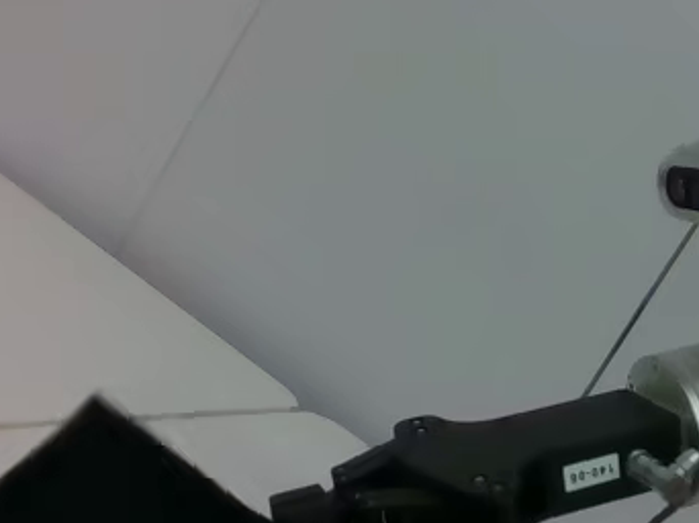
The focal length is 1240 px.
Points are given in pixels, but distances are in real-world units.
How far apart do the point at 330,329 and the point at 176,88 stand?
0.23m

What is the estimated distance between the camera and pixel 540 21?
2.932ft

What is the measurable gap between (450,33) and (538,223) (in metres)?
0.16

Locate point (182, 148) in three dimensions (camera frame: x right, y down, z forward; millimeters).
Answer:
(-130, -89, 993)

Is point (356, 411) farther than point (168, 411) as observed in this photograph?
Yes

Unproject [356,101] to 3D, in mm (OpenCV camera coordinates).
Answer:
(6, -121, 943)

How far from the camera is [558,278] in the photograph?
0.88 m

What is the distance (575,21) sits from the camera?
2.900 ft

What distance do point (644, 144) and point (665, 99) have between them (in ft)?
0.11

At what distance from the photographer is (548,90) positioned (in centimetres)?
88.9

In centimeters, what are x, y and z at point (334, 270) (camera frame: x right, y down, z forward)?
(-1.2, 0.7, 94.1)

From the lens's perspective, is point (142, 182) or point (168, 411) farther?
point (142, 182)

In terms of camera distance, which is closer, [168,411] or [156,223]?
[168,411]

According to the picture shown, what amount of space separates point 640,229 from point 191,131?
36.1cm

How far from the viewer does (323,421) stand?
2.950 feet

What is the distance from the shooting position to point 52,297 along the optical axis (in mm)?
821

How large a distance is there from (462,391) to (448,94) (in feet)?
0.72

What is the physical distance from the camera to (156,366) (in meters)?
0.81

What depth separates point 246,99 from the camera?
38.42 inches

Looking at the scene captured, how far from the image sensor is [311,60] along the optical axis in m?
0.96

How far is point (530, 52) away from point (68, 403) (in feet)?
1.39
